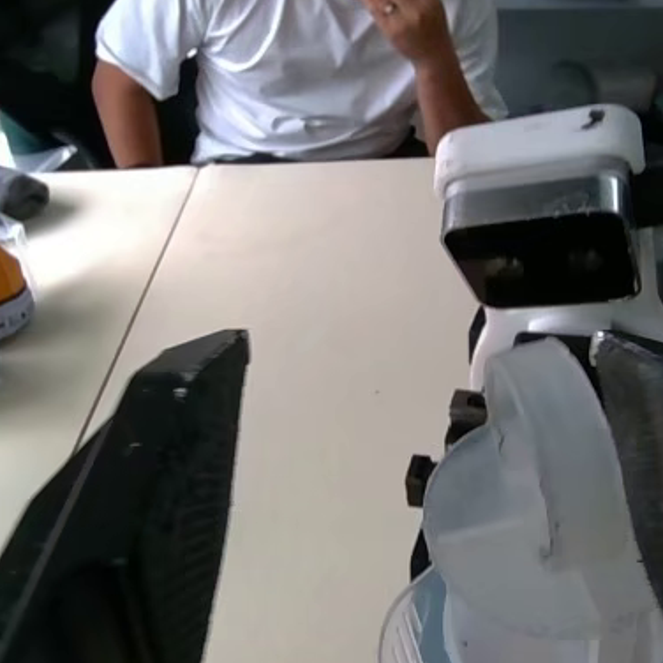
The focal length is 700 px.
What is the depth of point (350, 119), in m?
1.021
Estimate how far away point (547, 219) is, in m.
0.148
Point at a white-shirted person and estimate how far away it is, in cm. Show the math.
Location: (314, 20)
Edges: (100, 29), (496, 11)
Apparent span = √((496 − 100)² + (29 − 11)²) = 396 px
True span ≈ 56.3 cm
Distance = focal length × true span / apparent span = 700 × 56.3 / 396 = 99.5 cm
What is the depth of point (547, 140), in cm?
15.1
